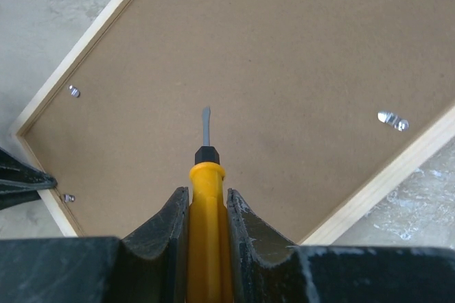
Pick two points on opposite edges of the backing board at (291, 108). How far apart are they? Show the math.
Real span ≈ 41.5 cm
Edge pixels: (44, 108), (448, 108)
Span in the image = 448 − 44 = 404 px
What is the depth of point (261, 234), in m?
0.09
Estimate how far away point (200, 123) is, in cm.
28.7
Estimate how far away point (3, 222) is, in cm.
38.1
